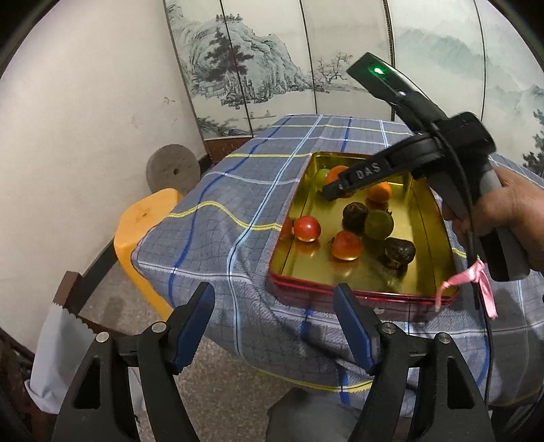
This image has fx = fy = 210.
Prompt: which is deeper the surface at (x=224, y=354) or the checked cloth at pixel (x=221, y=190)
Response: surface at (x=224, y=354)

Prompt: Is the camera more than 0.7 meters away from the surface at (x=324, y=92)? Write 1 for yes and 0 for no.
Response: 1

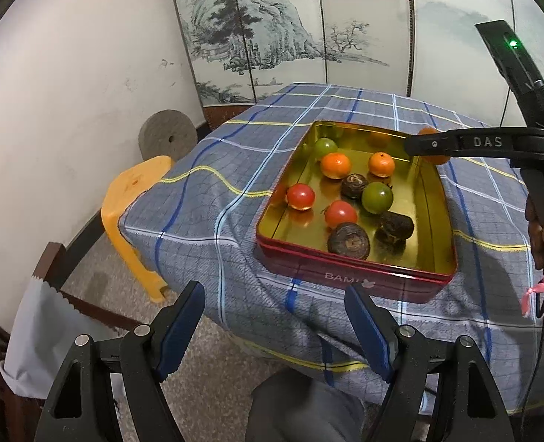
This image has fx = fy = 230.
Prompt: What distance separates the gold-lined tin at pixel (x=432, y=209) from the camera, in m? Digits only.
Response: 0.221

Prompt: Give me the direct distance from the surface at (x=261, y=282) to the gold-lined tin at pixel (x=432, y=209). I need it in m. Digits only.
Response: 0.213

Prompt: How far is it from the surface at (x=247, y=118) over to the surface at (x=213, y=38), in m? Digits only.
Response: 1.198

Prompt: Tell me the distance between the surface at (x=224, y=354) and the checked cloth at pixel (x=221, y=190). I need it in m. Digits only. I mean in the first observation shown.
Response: 0.686

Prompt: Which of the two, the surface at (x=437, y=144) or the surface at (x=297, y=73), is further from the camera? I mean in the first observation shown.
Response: surface at (x=297, y=73)

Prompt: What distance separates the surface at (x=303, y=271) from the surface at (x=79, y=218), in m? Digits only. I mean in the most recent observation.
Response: 1.525

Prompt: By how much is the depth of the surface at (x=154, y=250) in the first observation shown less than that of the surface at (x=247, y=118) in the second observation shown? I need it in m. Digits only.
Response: 0.198

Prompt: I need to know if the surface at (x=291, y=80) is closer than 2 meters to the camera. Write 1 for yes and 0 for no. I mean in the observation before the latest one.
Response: 1

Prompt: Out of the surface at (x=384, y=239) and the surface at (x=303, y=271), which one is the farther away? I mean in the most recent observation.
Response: surface at (x=384, y=239)

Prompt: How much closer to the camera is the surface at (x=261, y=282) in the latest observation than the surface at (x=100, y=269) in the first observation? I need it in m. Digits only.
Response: 0.873

